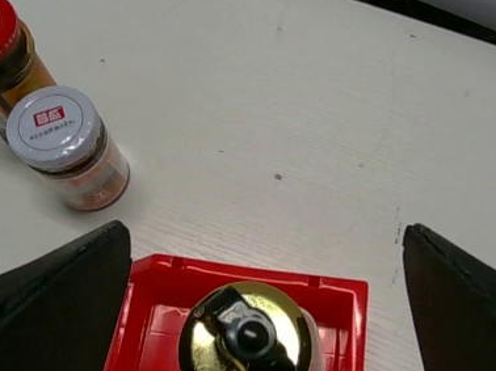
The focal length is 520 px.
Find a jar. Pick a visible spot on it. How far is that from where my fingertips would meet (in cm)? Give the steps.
Where the fingertips would meet: at (265, 235), depth ≈ 14.9 cm
Jar: at (58, 134), depth ≈ 35.0 cm
Forward = object depth - fingertip depth = 35.0 - 14.9 = 20.1 cm
Right of the fingertips ≈ -15.1 cm
Down from the fingertips ≈ -4.7 cm
Straight-line distance = sqrt(forward^2 + right^2 + down^2) = sqrt(20.1^2 + (-15.1)^2 + (-4.7)^2) = 25.6 cm
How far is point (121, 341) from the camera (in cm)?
34.3
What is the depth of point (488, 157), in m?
0.459
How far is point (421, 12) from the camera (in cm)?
54.5
